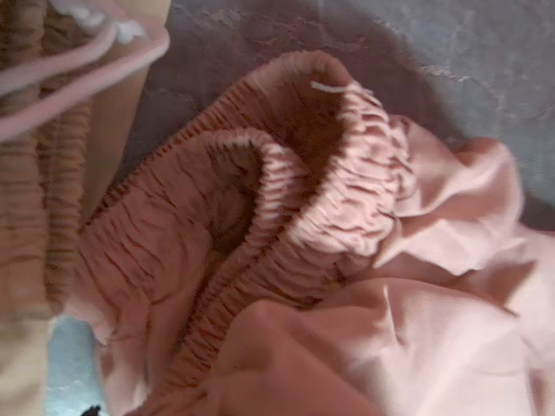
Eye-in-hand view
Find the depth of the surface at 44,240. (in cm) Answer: 8.9
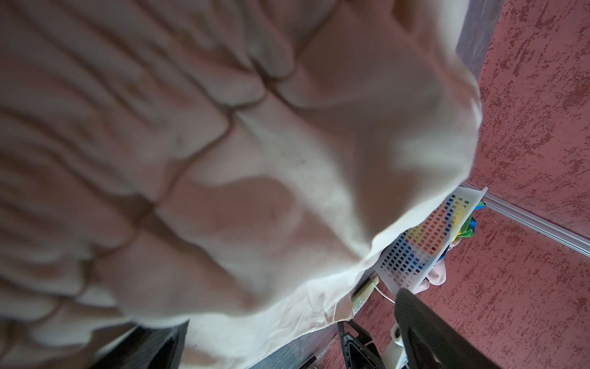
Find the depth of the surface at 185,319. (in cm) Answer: 7.4
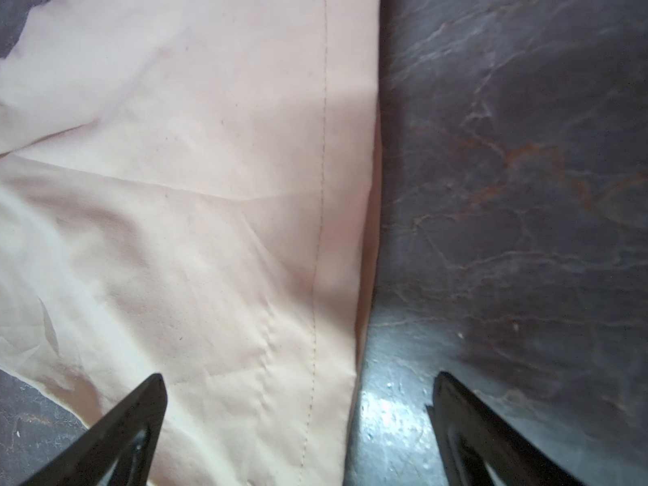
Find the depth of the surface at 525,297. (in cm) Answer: 10.8
